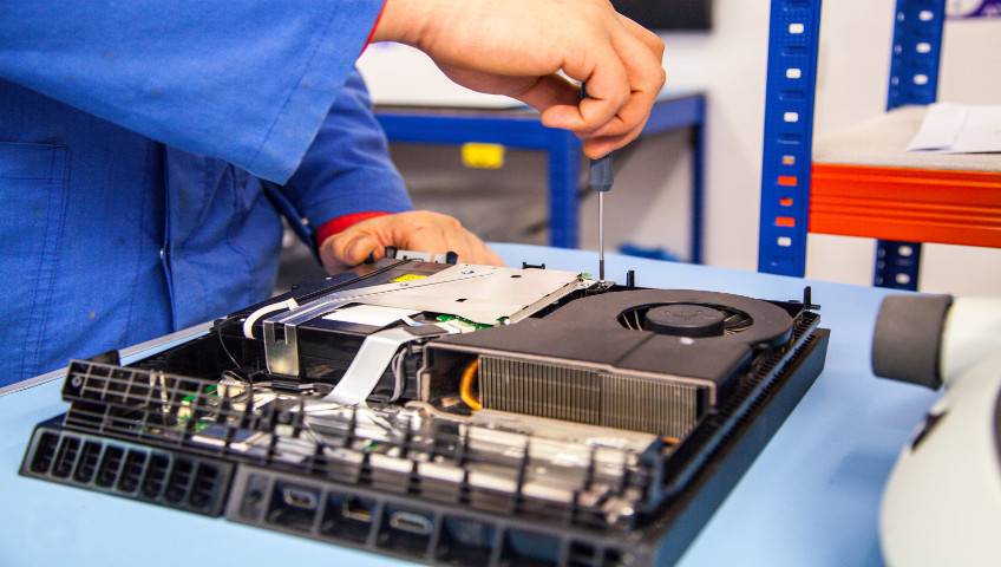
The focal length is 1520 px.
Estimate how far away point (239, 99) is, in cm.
81.8
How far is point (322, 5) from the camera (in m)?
0.807
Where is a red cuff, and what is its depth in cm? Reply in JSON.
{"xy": [342, 225], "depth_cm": 114.8}
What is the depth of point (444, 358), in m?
0.759
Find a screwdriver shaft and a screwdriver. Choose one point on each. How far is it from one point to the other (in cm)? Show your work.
Screwdriver shaft: at (601, 236), depth: about 94.0 cm
Screwdriver: at (600, 186), depth: about 91.7 cm
Gap in the image plane: about 3.0 cm
Depth gap = 94.0 - 91.7 = 2.3 cm
Straight-line distance = sqrt(gap in the image plane^2 + depth gap^2) = sqrt(3.0^2 + 2.3^2) = 3.8 cm
